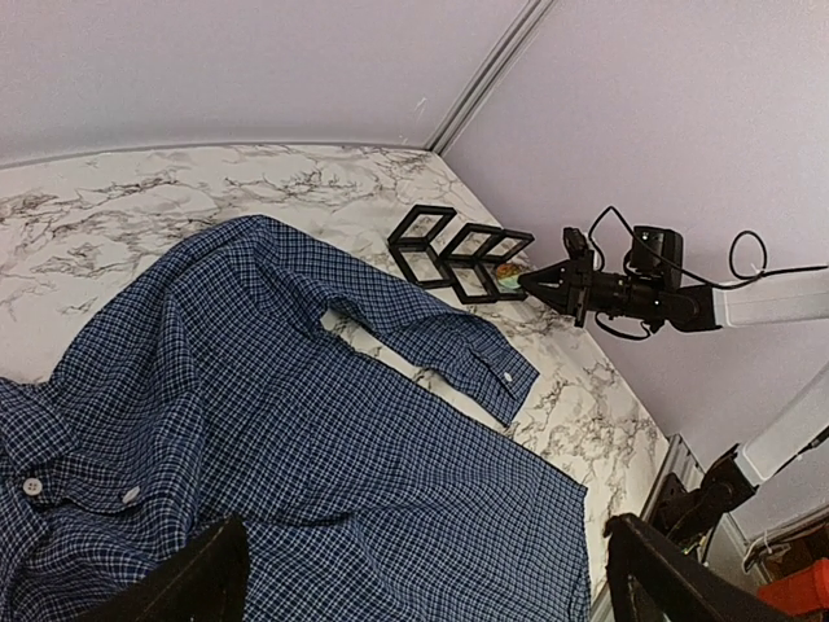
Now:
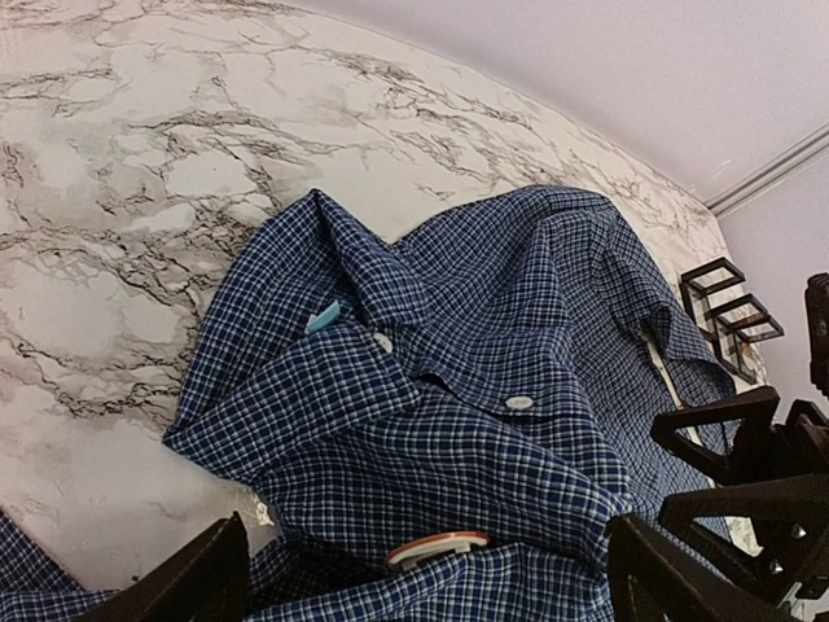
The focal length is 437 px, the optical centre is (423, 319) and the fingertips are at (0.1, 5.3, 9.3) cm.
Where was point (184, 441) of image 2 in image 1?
out of view
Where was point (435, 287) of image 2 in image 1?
[85, 403]
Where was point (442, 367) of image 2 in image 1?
[87, 481]
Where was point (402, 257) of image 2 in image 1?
[44, 395]
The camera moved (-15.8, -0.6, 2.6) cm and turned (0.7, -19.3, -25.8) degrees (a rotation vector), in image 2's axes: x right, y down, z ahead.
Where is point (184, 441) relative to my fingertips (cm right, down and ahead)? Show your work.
Match in image 1: out of view, so can't triangulate
Depth by eye: about 17.5 cm
Right of the camera: about -10.9 cm
Down from the camera: about 5.6 cm
Offset = (right, down, depth) - fingertips = (-10.9, 5.6, 17.5) - (0.1, 5.3, 9.3) = (-11.0, 0.3, 8.2) cm
If I closed now, would that point be between the fingertips? no
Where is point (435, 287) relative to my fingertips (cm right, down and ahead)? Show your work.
Match in image 1: (85, 403)
Lens distortion: too large to triangulate
Depth by eye: about 28.1 cm
Right of the camera = (x - centre x) * depth / focal length = (435 - 423) * 28.1 / 437 = 0.8 cm
Down from the camera = (y - centre y) * depth / focal length = (287 - 319) * 28.1 / 437 = -2.1 cm
Offset = (right, down, depth) - fingertips = (0.8, -2.1, 28.1) - (0.1, 5.3, 9.3) = (0.7, -7.4, 18.8) cm
If I closed now, would that point be between the fingertips? no
